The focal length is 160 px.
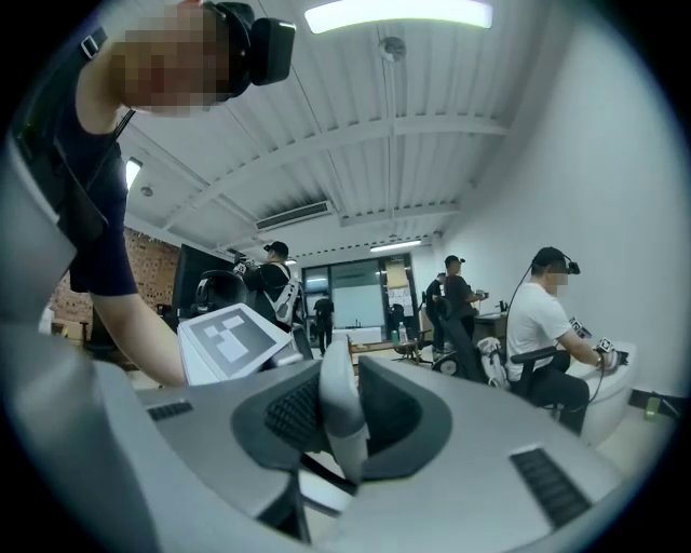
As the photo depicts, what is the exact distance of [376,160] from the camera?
1920 millimetres

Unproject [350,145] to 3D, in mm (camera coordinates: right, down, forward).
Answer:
(72, -1579, 1681)

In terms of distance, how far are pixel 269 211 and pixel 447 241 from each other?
393.0cm

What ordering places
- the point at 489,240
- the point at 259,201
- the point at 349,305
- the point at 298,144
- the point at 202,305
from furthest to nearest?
1. the point at 349,305
2. the point at 259,201
3. the point at 489,240
4. the point at 298,144
5. the point at 202,305

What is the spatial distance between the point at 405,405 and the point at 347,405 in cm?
2.9

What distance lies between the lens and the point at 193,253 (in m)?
1.293

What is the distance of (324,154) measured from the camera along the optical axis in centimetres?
179.1

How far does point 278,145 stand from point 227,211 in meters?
1.682

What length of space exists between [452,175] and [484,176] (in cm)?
49.2

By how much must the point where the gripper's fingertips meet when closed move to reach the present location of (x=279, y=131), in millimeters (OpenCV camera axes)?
(-714, -1638, 1274)

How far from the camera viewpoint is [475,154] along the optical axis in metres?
1.612

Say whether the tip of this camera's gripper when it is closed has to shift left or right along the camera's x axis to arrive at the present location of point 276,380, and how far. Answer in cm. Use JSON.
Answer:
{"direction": "left", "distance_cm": 2.6}

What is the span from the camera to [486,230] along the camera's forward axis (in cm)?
200.4

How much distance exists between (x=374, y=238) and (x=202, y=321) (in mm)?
4297

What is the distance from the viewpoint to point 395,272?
14.006 feet

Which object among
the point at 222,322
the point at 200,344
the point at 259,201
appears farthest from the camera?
the point at 259,201

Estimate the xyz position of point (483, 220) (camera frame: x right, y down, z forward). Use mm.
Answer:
(2185, -848, 2042)

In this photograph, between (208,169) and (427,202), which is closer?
(208,169)

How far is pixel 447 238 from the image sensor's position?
3.443 meters

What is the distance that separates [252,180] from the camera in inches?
79.41

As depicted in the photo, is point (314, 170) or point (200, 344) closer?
point (200, 344)

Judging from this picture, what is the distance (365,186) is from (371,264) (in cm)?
230.8

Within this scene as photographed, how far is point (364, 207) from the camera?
2.976 m

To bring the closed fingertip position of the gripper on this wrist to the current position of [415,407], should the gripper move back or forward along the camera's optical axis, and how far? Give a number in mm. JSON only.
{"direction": "back", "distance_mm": 47}

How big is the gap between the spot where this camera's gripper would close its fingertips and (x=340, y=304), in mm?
4450

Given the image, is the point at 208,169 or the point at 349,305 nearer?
the point at 208,169

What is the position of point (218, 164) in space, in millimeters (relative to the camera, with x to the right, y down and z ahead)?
(-1670, -1462, 1594)
